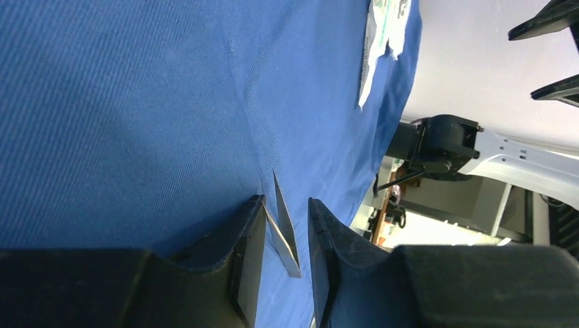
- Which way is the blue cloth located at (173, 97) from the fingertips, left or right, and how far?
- 28mm left.
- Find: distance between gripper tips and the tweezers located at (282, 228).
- 32mm.
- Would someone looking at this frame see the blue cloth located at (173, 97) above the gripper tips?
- Yes.
